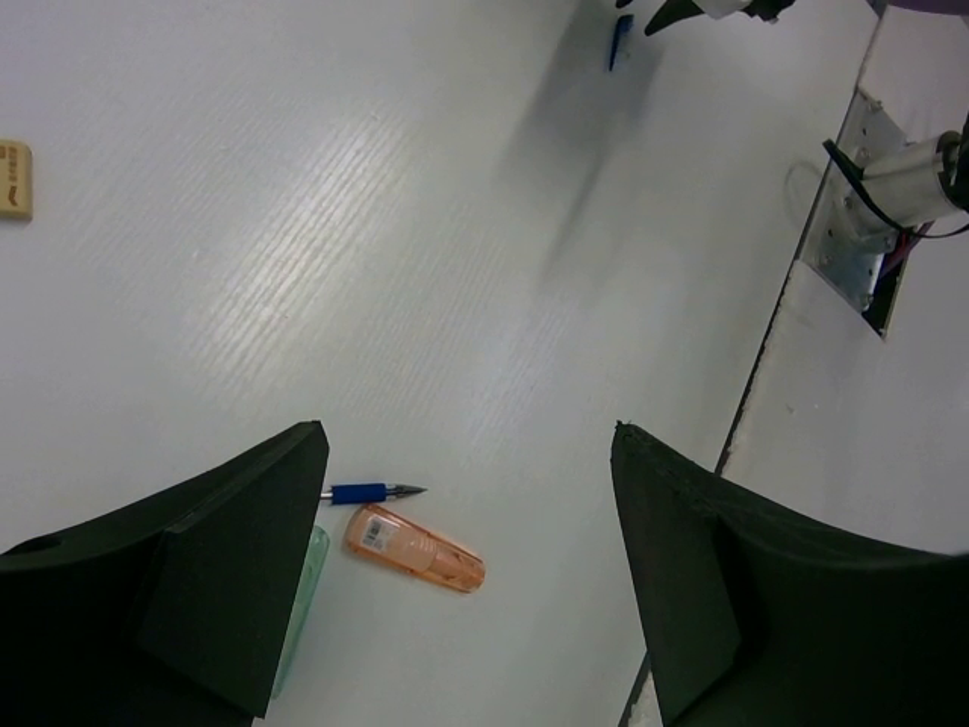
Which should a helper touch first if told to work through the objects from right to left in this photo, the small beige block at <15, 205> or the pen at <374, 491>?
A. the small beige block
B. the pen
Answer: B.
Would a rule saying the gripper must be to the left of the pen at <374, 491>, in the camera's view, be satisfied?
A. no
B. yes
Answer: A.
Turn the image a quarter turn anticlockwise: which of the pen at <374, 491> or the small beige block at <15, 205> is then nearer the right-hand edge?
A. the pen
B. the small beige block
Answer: A.
